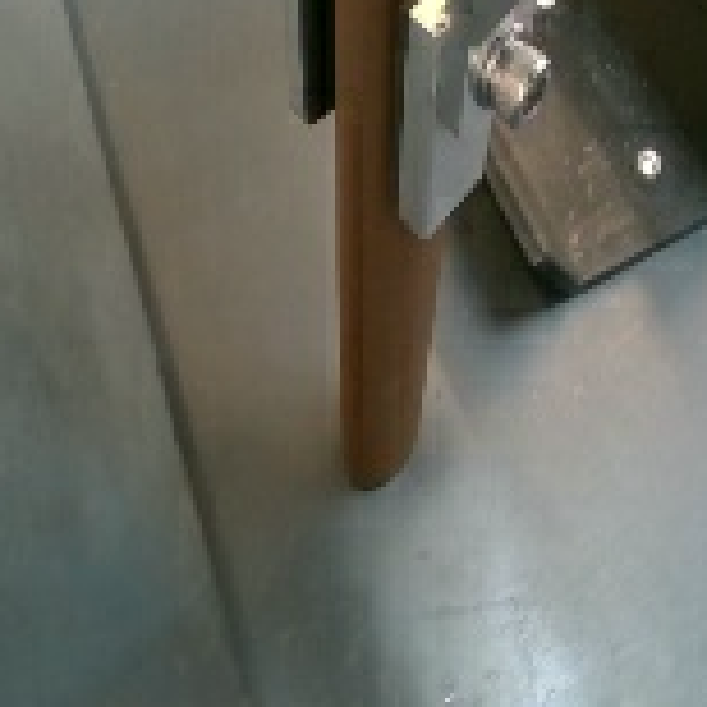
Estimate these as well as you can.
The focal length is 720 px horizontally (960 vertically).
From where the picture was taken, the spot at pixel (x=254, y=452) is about 0.240 m away.
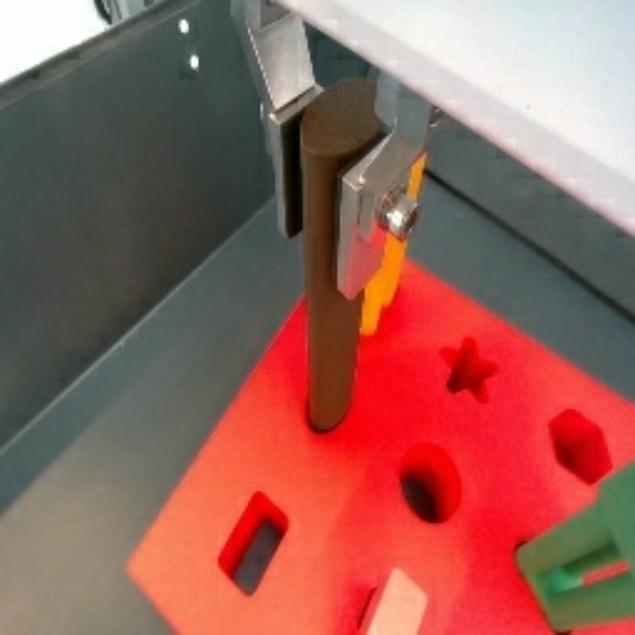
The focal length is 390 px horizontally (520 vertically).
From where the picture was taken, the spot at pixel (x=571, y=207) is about 0.346 m away.
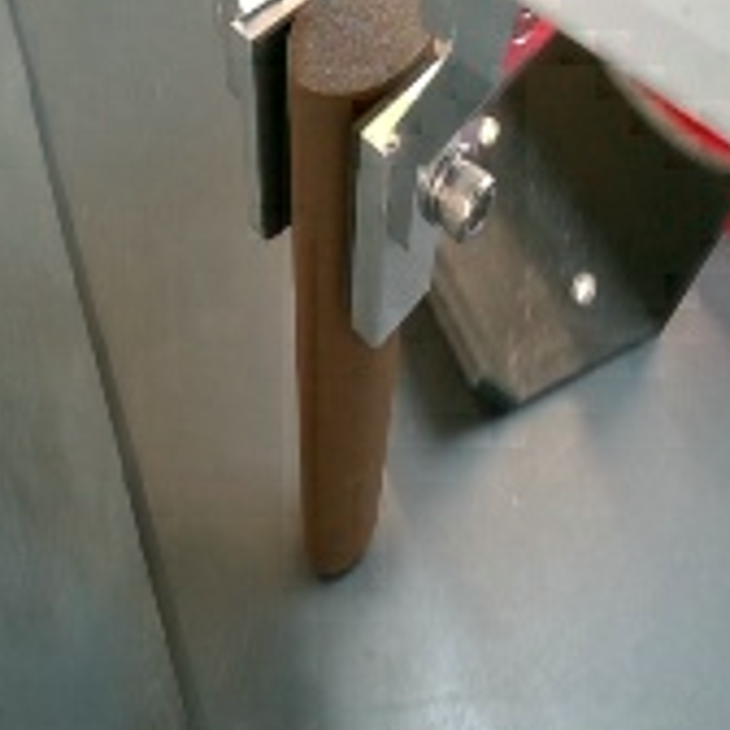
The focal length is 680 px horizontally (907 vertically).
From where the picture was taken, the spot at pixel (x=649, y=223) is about 0.284 m away.
